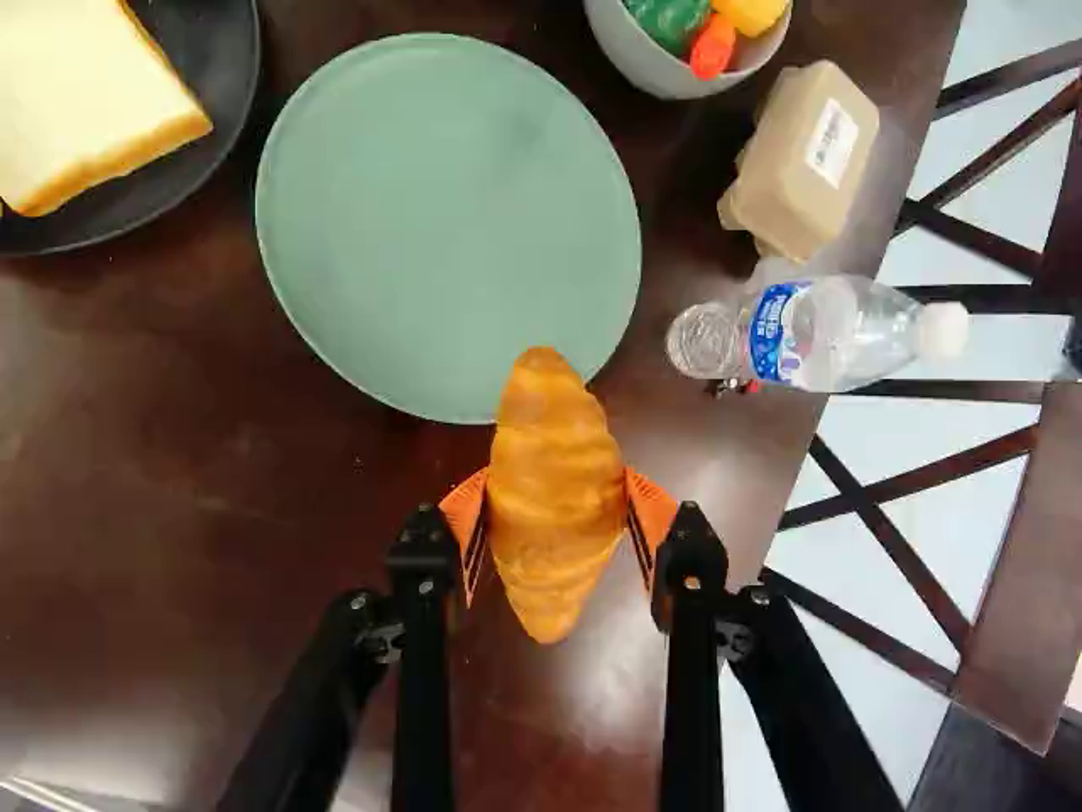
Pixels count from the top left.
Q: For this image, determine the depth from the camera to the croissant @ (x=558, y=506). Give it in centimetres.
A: 16.2
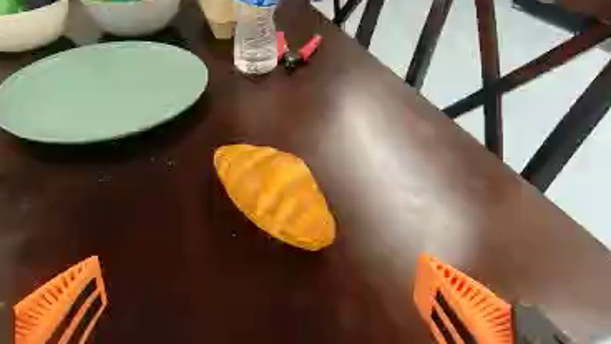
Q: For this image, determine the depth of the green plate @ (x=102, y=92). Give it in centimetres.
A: 49.9
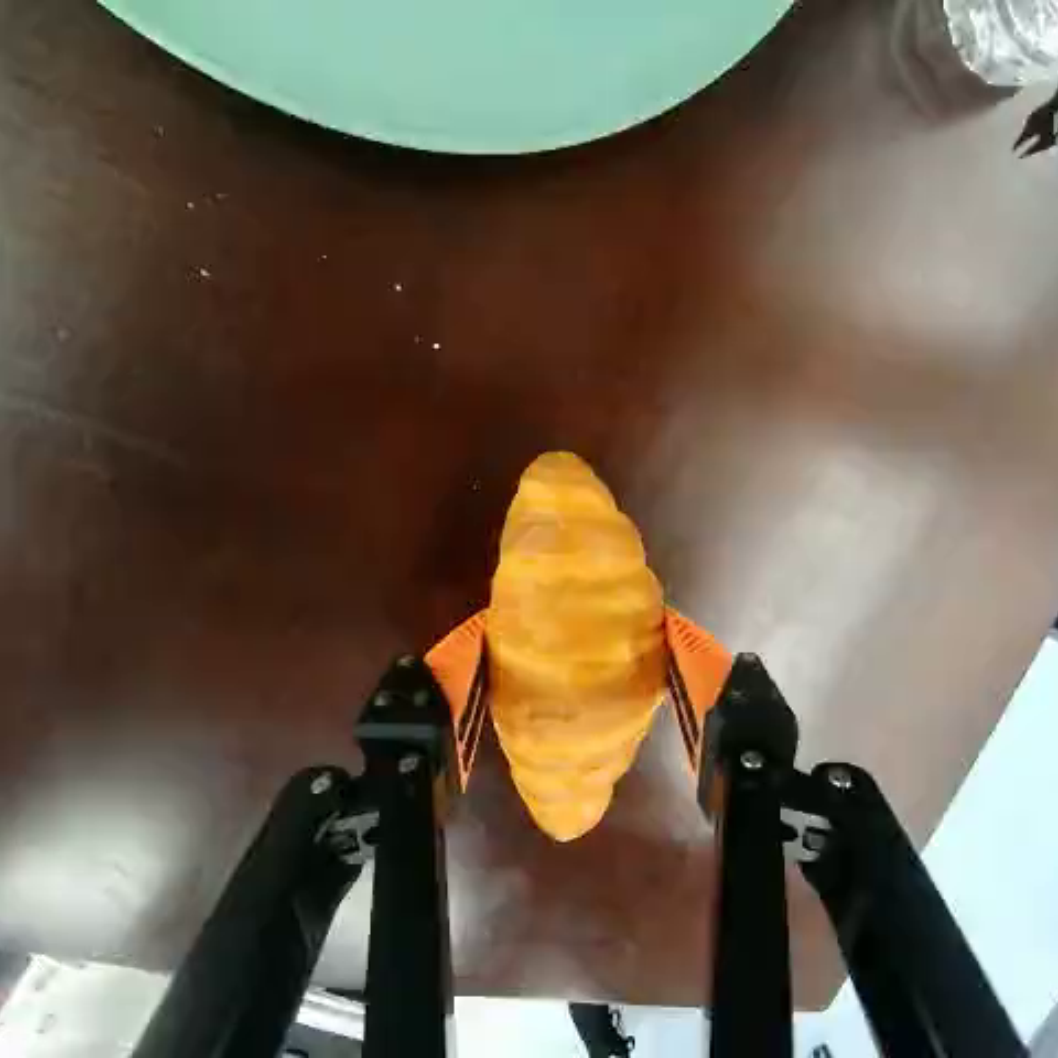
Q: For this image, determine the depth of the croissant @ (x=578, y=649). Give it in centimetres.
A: 16.2
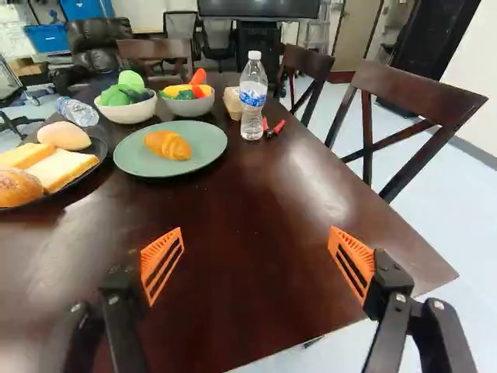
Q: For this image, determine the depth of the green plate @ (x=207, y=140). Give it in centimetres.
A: 48.1
